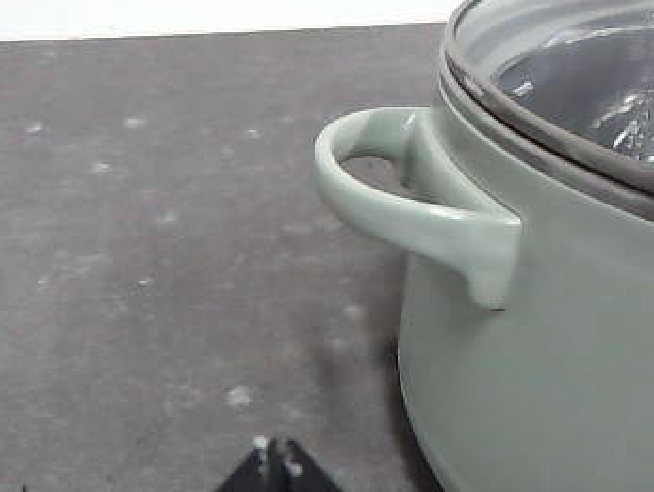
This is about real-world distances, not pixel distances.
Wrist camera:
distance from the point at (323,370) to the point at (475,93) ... 15.2 cm
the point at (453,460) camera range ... 25.1 cm
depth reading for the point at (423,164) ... 23.7 cm
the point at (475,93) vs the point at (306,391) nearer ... the point at (475,93)
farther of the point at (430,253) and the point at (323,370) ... the point at (323,370)
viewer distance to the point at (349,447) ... 30.1 cm
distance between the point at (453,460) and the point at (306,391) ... 8.9 cm
